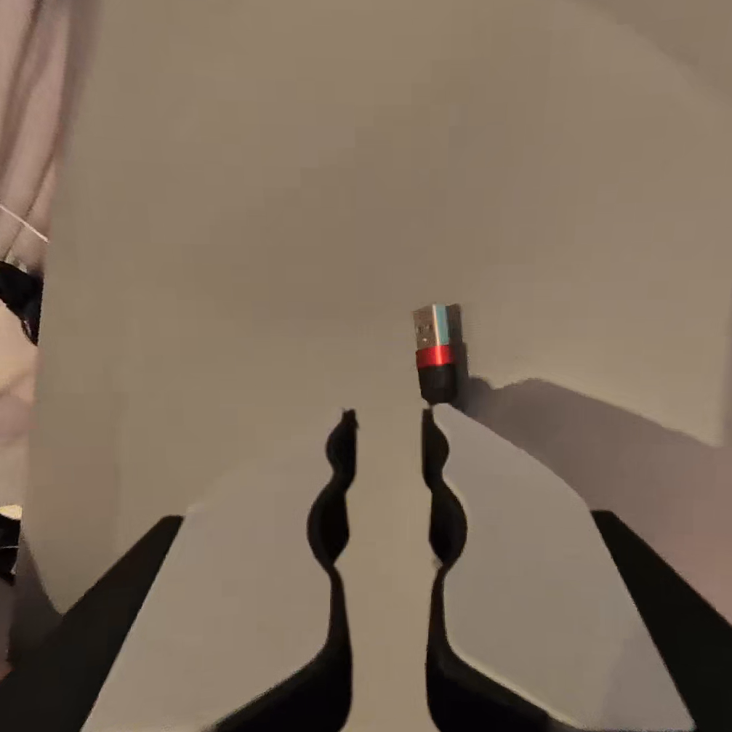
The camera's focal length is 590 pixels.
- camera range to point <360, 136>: 208 millimetres.
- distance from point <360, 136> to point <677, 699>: 189 millimetres.
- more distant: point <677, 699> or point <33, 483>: Point <33, 483>.
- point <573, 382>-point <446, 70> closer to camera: Point <573, 382>.
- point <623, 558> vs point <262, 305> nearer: Point <623, 558>.
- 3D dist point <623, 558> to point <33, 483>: 274 millimetres.
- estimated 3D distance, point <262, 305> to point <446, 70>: 97 millimetres.
